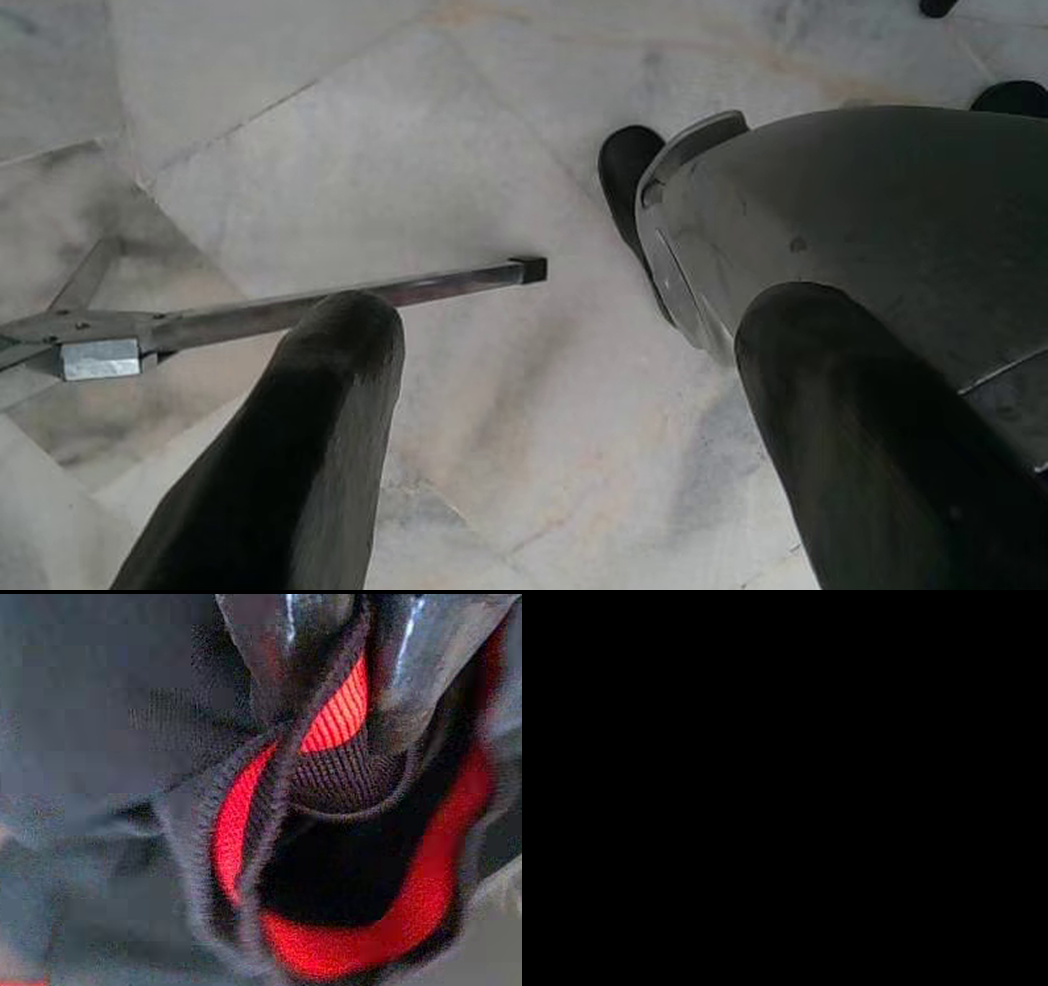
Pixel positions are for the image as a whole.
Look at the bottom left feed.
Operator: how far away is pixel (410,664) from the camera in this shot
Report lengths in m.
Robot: 0.062 m.
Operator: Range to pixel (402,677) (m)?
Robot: 0.064 m.
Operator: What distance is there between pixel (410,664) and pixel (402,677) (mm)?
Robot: 2 mm.
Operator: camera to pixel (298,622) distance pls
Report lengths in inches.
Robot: 2.3 in.
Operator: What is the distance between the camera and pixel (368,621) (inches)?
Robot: 2.4 in.
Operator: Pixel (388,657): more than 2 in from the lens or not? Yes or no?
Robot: Yes.
